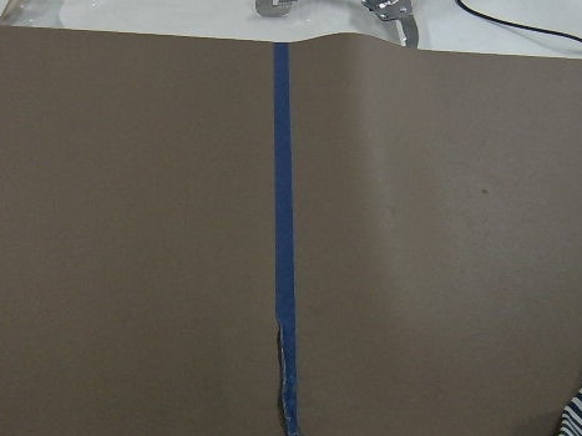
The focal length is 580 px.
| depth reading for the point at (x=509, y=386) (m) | 0.286 |
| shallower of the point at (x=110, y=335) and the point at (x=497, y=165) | point at (x=110, y=335) |
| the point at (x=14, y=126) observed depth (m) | 0.344 |
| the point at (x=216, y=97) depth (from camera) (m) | 0.366 |
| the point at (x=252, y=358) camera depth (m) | 0.284 |
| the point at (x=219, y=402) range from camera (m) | 0.272 |
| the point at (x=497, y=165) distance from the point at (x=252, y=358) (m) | 0.193 |
